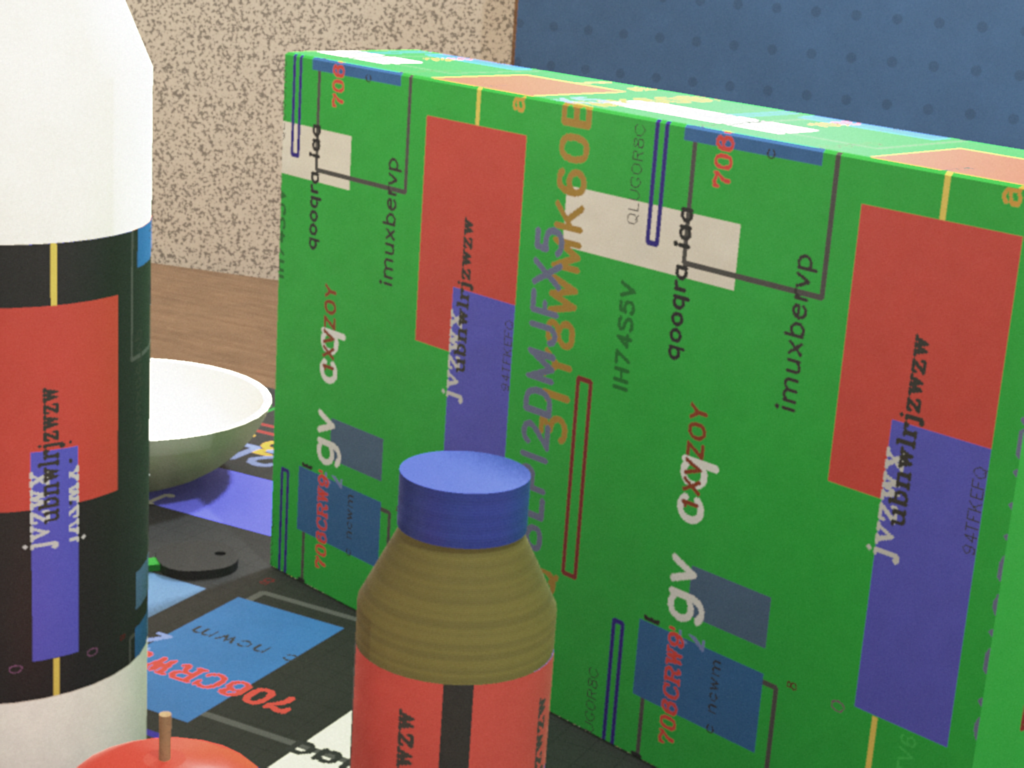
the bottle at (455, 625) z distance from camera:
381 millimeters
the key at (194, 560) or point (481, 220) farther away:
The key at (194, 560)
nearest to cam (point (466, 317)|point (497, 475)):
Point (497, 475)
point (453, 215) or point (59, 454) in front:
Point (59, 454)
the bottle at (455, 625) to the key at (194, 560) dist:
235 millimeters
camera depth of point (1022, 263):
376 millimeters
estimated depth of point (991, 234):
381 millimeters
